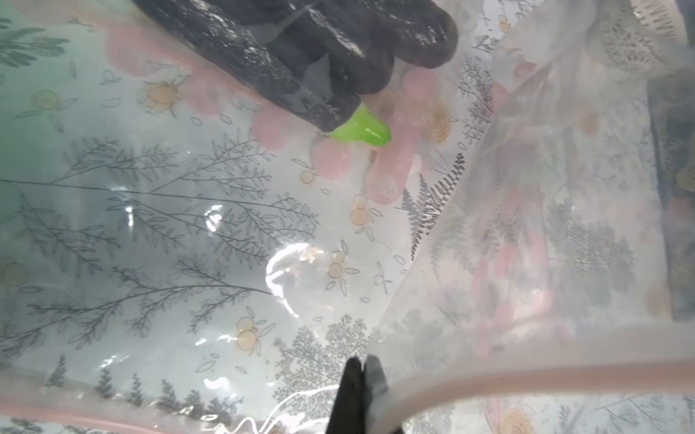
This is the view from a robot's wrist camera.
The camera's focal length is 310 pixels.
What depth would a depth sensor at the camera report for the point at [180, 251]? Reply in plain English.
Seen from the camera, the point at [180, 251] lies at a depth of 170 mm.

What distance separates the point at [51, 322] from the camera? Reply in plain English.
From the viewpoint of this photo, the point at [51, 322] is 149 mm away.

What's the z-distance of the point at [276, 409] from the camera? Reply in plain English.
From the lens, the point at [276, 409] is about 182 mm away.

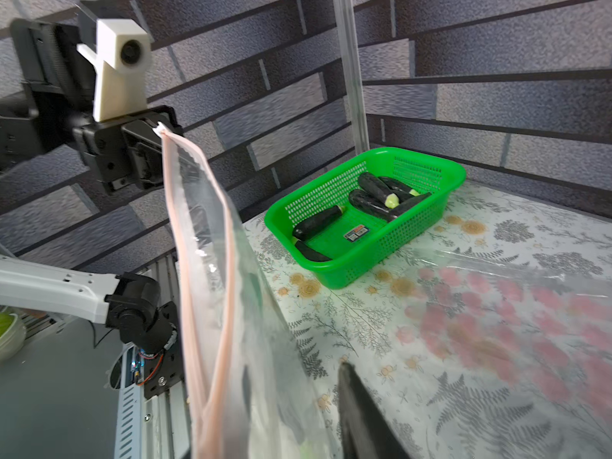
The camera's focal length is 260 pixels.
What depth would a depth sensor at the camera report for the point at [69, 196]? Reply in plain English.
Seen from the camera, the point at [69, 196] lies at a depth of 580 mm.

What distance separates the point at [87, 87] from the camera? Reply in plain English.
From the viewpoint of this photo, the point at [87, 87] is 258 mm away.

What's the z-distance of the point at [206, 127] from the camera? Reply in plain English.
From the lens, the point at [206, 127] is about 670 mm away.

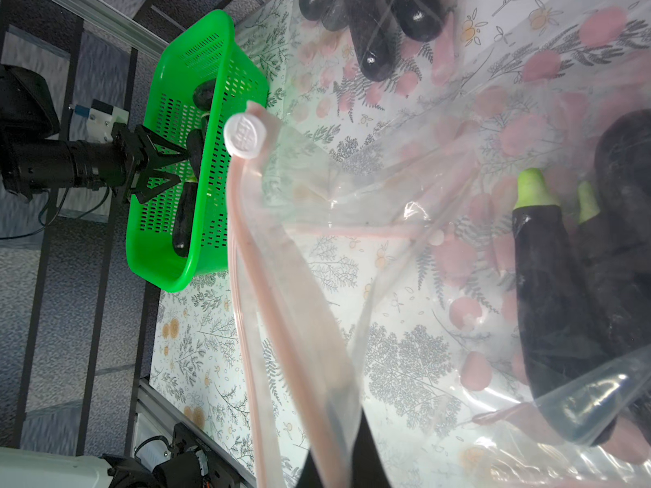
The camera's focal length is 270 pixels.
What depth would a depth sensor at the camera report for the point at [365, 258]? Reply in plain English.
Seen from the camera, the point at [365, 258] lies at a depth of 304 mm.

What distance separates the point at [439, 368] from the camera? Reply in plain English.
From the viewpoint of this photo, the point at [439, 368] is 242 mm away.

What's the z-distance of the point at [365, 22] from the camera? Reply in plain English.
From the lens, the point at [365, 22] is about 298 mm away.

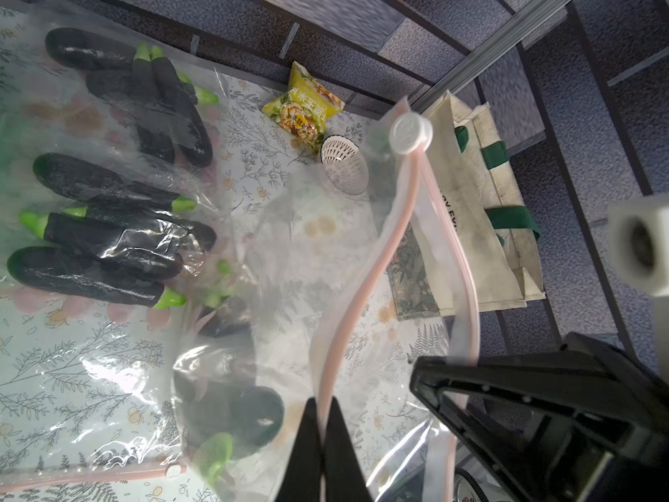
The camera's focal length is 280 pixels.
What depth would a depth sensor at the camera report for the point at [118, 97]? Reply in plain English.
Seen from the camera, the point at [118, 97] lies at a depth of 348 mm.

What distance separates the point at [621, 137] from the camera? Reply in plain English.
From the viewpoint of this photo, the point at [621, 137] is 494 mm away.

What's the z-distance of the point at [617, 364] from the camera? Reply in plain English.
From the lens, the point at [617, 364] is about 127 mm away.

